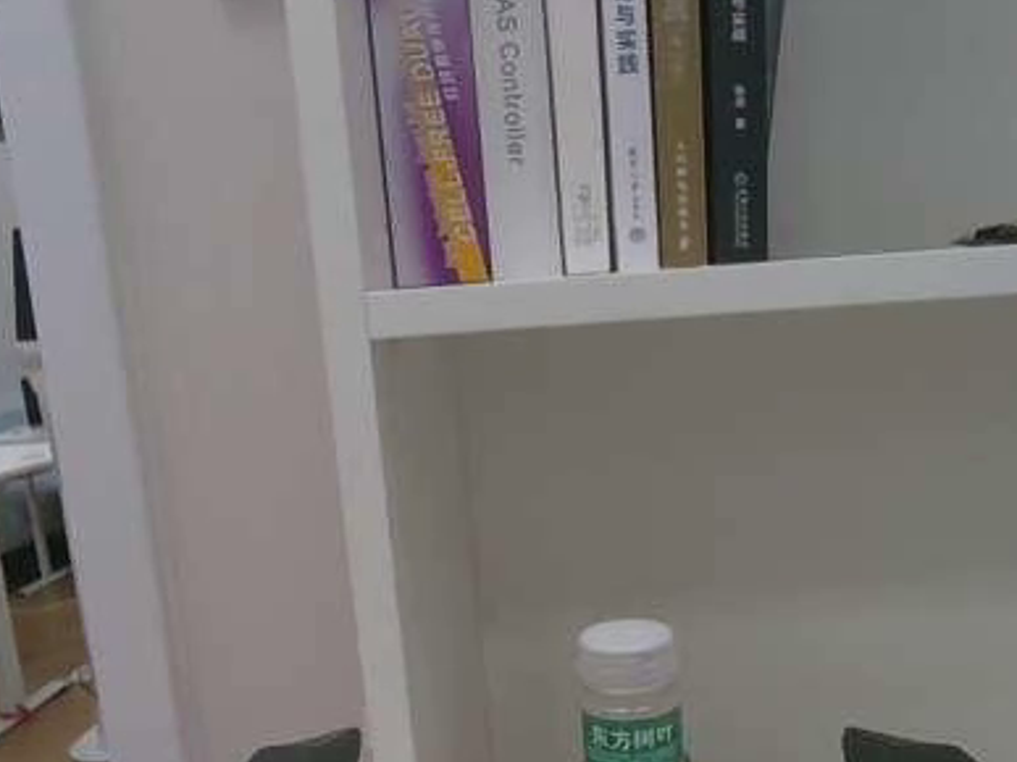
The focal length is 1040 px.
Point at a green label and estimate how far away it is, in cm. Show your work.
Location: (626, 752)
Endpoints: (584, 749), (681, 743)
Size in pixels = √((681 − 584)² + (749 − 743)²) = 97 px
True size ≈ 3.9 cm
Distance from the camera = focal length × true size / size in pixels = 1040 × 3.9 / 97 = 41.8 cm
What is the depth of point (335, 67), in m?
0.377
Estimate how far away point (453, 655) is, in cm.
55.4
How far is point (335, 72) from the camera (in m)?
0.377
